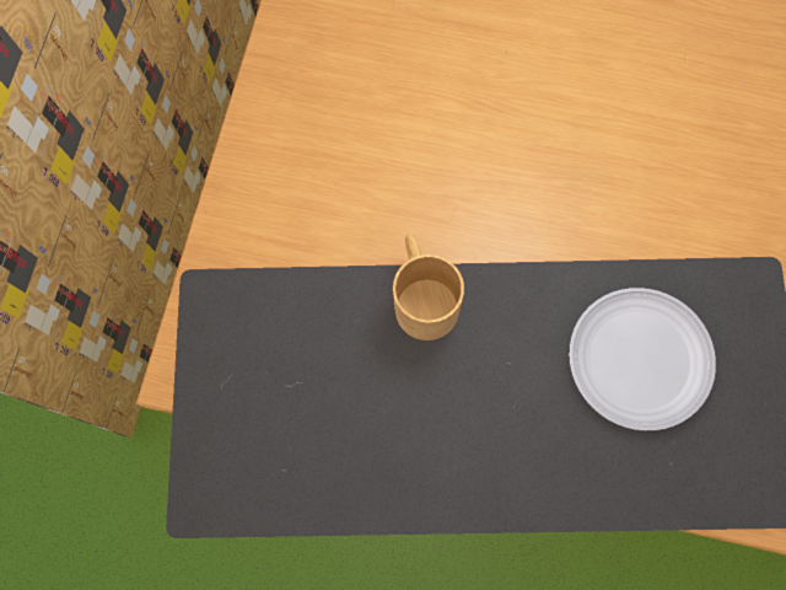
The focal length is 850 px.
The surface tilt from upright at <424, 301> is 90 degrees.
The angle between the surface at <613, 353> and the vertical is 90 degrees.
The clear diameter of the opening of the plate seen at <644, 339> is 5.7 in.
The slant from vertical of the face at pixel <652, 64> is 90 degrees.
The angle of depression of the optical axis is 74 degrees.
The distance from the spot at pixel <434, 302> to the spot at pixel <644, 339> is 9.0 in.
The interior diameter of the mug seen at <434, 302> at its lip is 2.6 in.
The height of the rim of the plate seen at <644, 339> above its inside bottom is 0.4 in.
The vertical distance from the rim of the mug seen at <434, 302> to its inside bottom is 3.0 in.
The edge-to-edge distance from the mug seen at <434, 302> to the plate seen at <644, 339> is 4.8 in.
